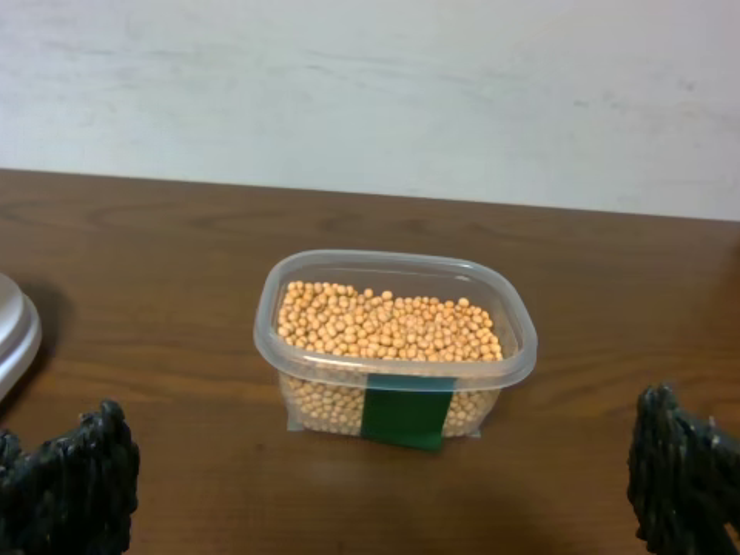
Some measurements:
(1) I want to know how far point x=606, y=34 is from the camera.
[1] 2.502 metres [2] 0.542 metres [3] 1.164 metres
Solution: 2
(2) I want to know how far point x=440, y=91 is from the camera.
[1] 0.301 metres [2] 0.563 metres [3] 0.161 metres [4] 0.087 metres
Solution: 2
(3) I want to know how far point x=111, y=150 is from the camera.
[1] 0.574 metres [2] 0.280 metres [3] 1.177 metres [4] 2.413 metres
Solution: 1
